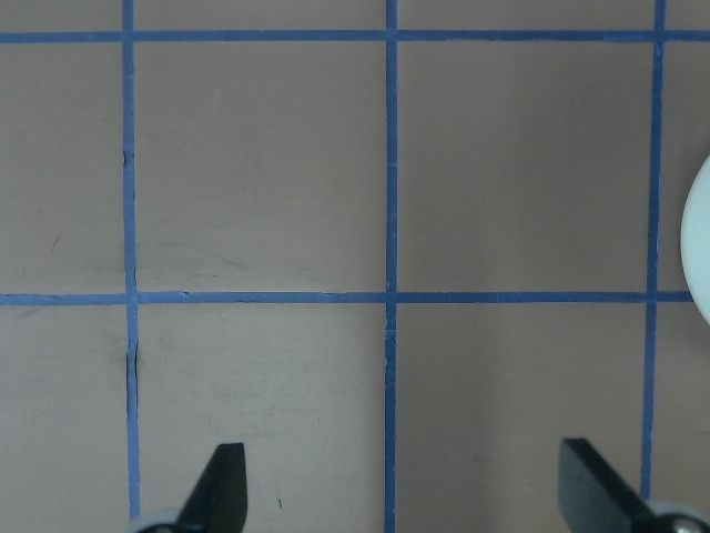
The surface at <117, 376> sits 478 mm from the camera.
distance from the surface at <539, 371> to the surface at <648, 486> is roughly 151 mm
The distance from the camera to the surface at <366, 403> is 478 mm.
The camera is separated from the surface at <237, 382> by 478 mm.
